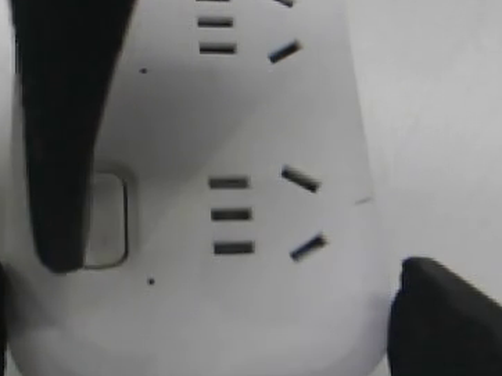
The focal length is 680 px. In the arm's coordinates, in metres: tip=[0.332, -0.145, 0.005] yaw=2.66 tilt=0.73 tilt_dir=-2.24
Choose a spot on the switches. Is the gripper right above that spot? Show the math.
Switches: at (106, 218)
Where the gripper would land: (206, 335)
Offset right in the image ≈ -0.018 m
Offset up in the image ≈ 0.020 m
Image right, in the arm's axes = (cos(yaw), sin(yaw)) = (cos(2.66), sin(2.66)) = (-0.886, 0.463)
Image up, in the arm's axes = (-sin(yaw), cos(yaw)) = (-0.463, -0.886)
Move = offset right × image right + offset up × image up = -0.018 × (-0.886, 0.463) + 0.020 × (-0.463, -0.886) = (0.007, -0.026) m
New position = tip + move = (0.332, -0.145) + (0.007, -0.026) = (0.339, -0.171) m
Length of the move = √(0.007² + (-0.026)²) = 0.027 m
Lined up (within 0.02 m)? 0.027 ≥ 0.02, so no
